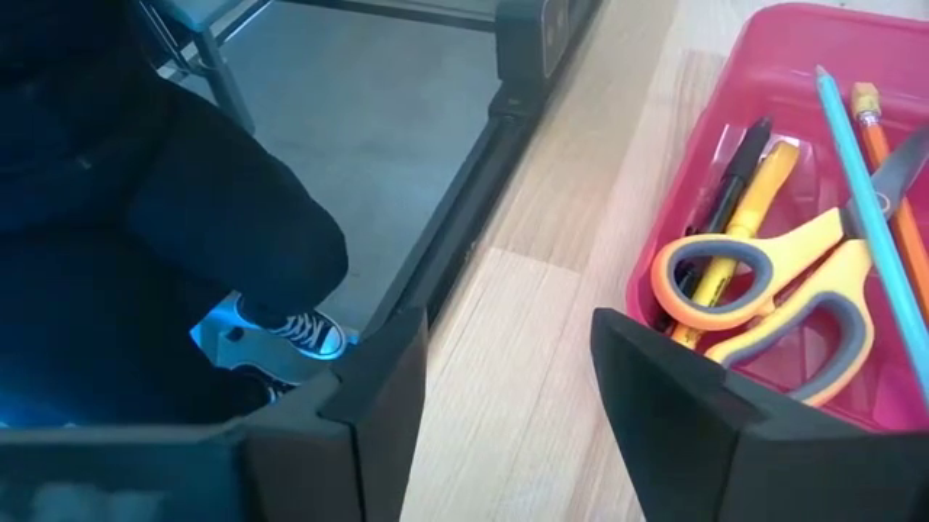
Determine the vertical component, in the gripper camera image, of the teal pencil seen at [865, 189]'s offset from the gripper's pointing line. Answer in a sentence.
You need 1.8 cm up.
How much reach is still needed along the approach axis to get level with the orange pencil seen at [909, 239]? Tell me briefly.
Roughly 8.4 cm ahead of the tips.
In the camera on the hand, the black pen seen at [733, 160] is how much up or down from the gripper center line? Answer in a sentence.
Nudge it 2.3 cm up.
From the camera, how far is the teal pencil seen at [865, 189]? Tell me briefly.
18.9 cm or so.
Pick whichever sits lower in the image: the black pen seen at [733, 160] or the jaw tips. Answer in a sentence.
In the image, the jaw tips appear lower than the black pen seen at [733, 160].
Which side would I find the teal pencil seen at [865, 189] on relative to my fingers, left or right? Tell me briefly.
The teal pencil seen at [865, 189]? right.
